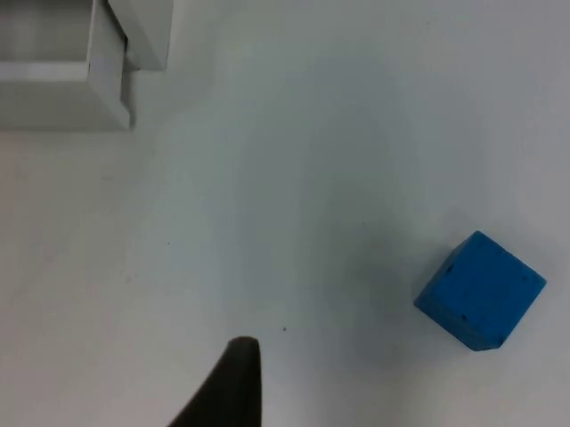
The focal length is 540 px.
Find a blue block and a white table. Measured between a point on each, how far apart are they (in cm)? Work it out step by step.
Blue block: at (481, 288), depth ≈ 30.9 cm
White table: at (312, 178), depth ≈ 38.7 cm
Gap across the image ≈ 11.5 cm
Depth gap = 38.7 − 30.9 = 7.8 cm
Total distance = √(gap across the image² + depth gap²) = √(11.5² + 7.8²) = 13.9 cm
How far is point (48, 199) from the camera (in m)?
0.39
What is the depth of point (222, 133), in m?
0.40
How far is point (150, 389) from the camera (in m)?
0.35
